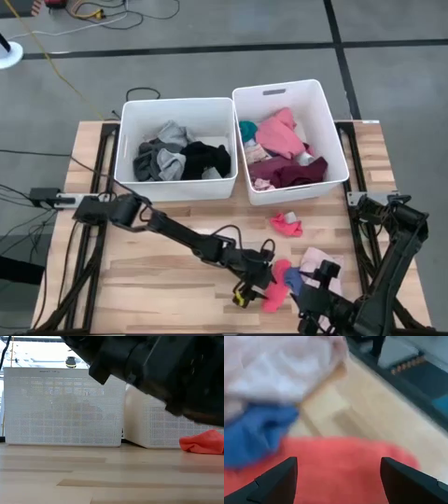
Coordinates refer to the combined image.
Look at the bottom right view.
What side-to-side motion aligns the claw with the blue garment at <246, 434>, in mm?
66 left
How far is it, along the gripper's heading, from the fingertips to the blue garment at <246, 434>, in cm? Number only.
3.2
